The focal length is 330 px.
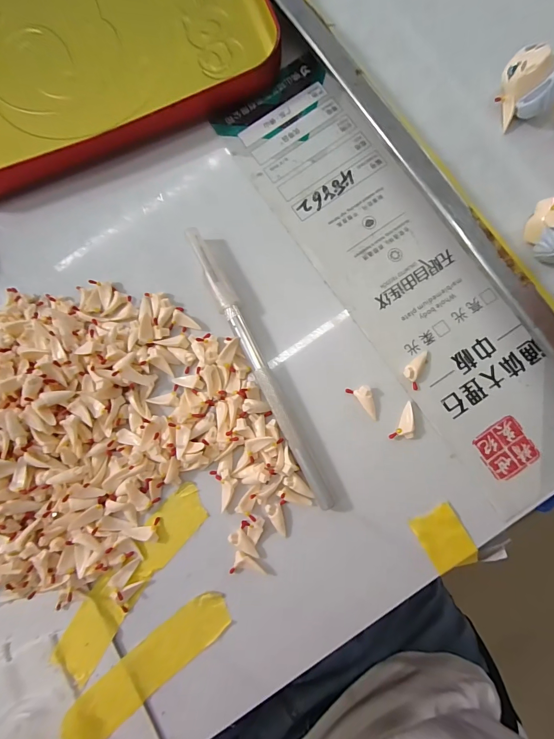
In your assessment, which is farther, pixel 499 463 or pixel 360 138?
pixel 360 138

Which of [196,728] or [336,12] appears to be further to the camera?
[336,12]

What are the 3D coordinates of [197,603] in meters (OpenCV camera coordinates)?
(-0.036, 0.106, 0.151)

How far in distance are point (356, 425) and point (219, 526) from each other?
79mm

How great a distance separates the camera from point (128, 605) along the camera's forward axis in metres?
0.152

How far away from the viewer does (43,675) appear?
146mm

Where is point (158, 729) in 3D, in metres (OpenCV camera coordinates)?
(-0.051, 0.155, 0.144)

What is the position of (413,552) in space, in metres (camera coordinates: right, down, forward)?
(0.061, 0.081, 0.148)

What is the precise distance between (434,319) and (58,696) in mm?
239

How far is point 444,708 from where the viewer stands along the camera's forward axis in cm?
24.5

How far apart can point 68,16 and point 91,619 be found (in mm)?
327

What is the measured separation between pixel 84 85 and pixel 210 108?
80 millimetres

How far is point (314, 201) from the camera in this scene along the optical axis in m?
0.174

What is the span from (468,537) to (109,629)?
166mm

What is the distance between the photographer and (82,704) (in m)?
0.144

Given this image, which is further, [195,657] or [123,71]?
[123,71]

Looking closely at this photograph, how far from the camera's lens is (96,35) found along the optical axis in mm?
196

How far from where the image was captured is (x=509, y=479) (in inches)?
5.84

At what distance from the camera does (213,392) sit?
158 millimetres

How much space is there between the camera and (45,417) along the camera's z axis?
151mm

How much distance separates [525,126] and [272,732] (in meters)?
0.420
